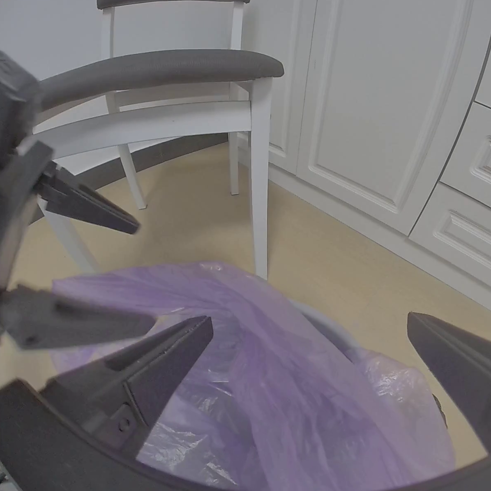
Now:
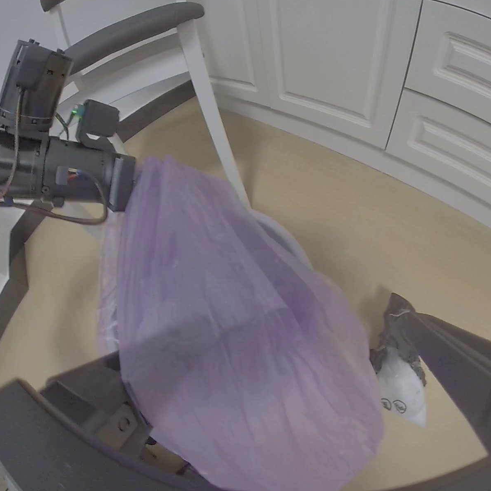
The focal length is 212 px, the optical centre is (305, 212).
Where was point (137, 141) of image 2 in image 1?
[150, 176]
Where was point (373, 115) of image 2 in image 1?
[402, 202]
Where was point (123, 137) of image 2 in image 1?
[136, 168]
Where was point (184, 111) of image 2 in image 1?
[206, 157]
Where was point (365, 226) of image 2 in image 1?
[384, 313]
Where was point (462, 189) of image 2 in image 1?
[478, 280]
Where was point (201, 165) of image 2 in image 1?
[215, 220]
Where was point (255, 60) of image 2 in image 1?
[292, 127]
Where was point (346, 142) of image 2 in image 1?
[368, 223]
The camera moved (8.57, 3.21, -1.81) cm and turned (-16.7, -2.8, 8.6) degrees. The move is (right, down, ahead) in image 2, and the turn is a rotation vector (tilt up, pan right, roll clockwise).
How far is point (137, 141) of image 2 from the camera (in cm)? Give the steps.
In image 1: (150, 176)
Lens distortion: too large to triangulate
Estimated depth ≈ 74.6 cm
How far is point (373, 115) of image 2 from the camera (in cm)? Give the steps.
In image 1: (402, 202)
Lens distortion: too large to triangulate
Estimated depth ≈ 47.8 cm
